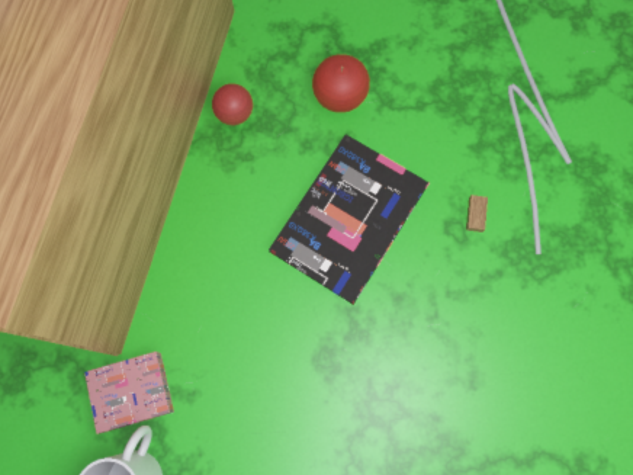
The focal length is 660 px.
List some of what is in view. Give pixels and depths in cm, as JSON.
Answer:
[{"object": "block", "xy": [476, 214], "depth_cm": 87.1}, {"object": "ball", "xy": [233, 103], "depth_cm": 86.7}, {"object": "book", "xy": [349, 218], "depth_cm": 87.2}, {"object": "box", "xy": [128, 392], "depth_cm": 80.3}]

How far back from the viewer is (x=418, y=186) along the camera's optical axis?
88.2 centimetres

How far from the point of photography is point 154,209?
0.827 metres

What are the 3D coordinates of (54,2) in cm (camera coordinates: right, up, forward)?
(-24.3, 21.8, 59.6)

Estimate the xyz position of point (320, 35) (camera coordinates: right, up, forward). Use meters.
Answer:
(0.005, 0.294, 0.951)

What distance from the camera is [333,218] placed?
0.872 meters

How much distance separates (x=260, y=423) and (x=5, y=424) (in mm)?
324

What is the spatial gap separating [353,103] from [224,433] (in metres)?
0.457

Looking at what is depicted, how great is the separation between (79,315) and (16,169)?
181 millimetres

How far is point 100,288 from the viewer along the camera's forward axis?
71.2cm

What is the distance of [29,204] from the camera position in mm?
550

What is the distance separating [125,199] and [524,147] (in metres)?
0.533

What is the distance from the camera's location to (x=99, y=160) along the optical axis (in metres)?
0.623

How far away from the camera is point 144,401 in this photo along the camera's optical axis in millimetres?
801

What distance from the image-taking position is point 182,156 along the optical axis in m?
0.885
